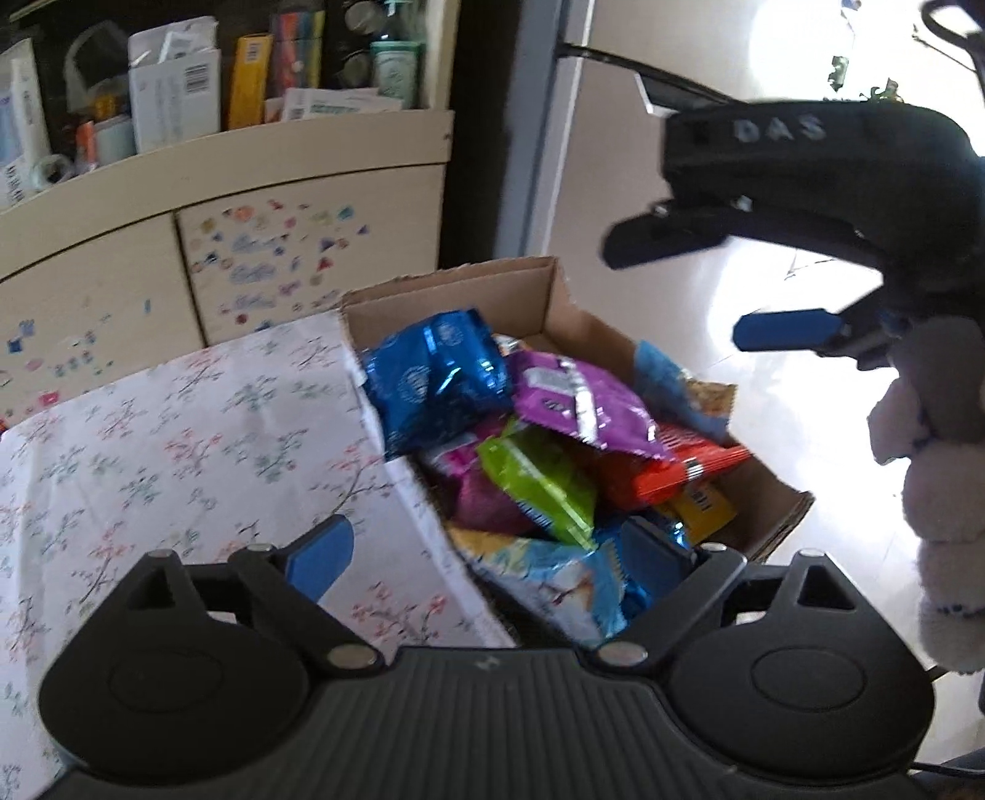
[request] To centre the yellow packet near (702,506) in view, should the wrist camera pan left or right?
[reply] right
[request] If a person looks straight into the lens, is the blue packet near (436,376) on their left side relative to the yellow packet near (702,506)?
[reply] no
